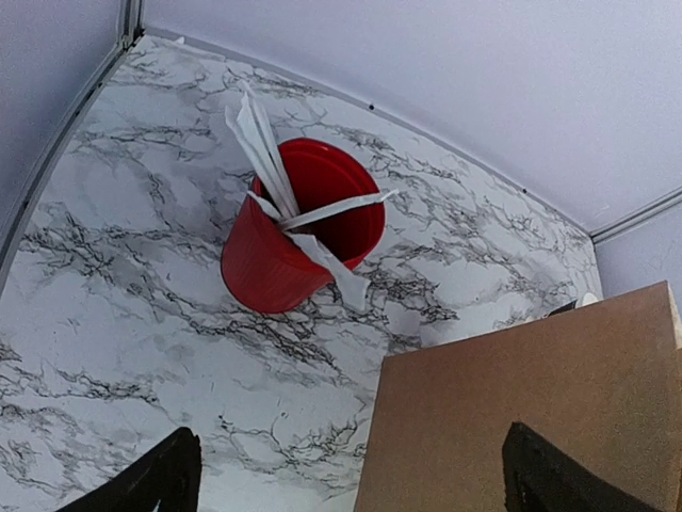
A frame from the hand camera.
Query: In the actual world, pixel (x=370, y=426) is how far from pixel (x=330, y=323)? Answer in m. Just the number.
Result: 0.124
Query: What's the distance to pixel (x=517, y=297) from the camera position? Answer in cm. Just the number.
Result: 57.2
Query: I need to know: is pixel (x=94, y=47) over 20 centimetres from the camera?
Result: yes
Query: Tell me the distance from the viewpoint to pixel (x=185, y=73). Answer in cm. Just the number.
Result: 42.3
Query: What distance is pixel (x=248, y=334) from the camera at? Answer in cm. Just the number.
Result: 35.0
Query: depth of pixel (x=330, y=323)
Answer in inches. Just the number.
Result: 15.6
